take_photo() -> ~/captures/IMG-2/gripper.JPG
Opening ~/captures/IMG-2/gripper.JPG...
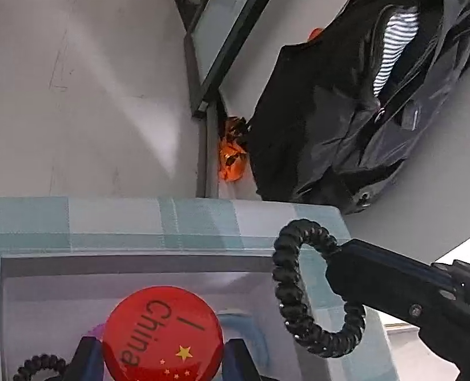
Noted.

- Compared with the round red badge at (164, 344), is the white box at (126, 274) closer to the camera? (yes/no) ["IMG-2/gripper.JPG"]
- No.
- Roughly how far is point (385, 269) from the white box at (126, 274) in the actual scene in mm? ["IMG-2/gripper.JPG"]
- Best guess: 137mm.
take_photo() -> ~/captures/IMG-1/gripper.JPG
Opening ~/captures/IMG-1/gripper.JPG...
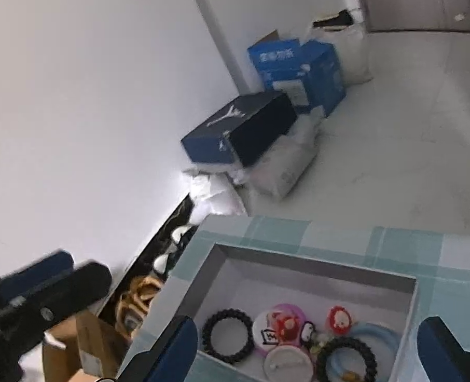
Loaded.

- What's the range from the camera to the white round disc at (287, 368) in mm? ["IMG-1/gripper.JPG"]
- About 218mm from the camera.
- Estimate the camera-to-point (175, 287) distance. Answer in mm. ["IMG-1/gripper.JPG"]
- 361mm, roughly.
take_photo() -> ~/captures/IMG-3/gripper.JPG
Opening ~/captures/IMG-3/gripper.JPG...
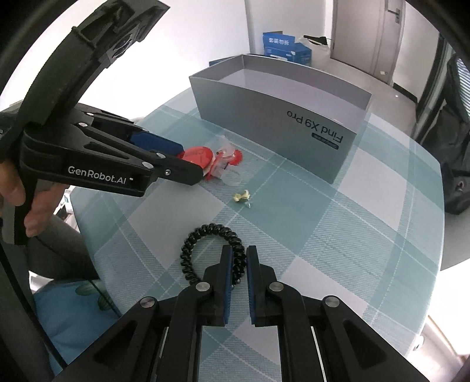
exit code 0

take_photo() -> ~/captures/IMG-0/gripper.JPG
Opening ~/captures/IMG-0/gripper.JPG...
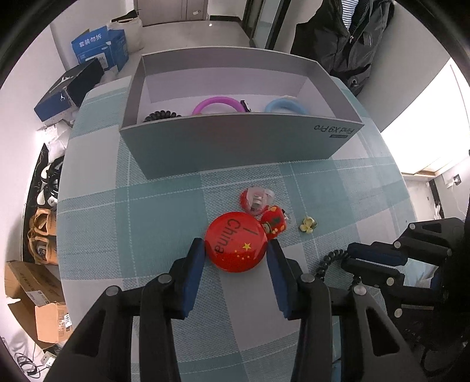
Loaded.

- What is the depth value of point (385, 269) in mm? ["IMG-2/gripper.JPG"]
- About 118mm from the camera.
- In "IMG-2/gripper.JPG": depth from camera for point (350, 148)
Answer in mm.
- Roughly 480mm from the viewpoint.
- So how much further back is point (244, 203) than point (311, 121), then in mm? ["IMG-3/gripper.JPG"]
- Around 34mm deeper.
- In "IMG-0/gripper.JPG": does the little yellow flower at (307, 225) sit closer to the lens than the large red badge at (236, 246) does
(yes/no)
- No.
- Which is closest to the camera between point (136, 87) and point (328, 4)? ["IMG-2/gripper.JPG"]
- Point (328, 4).
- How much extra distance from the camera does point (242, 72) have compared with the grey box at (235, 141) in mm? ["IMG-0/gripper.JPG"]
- Close to 37mm.
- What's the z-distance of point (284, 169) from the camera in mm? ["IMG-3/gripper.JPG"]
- That's 159mm.
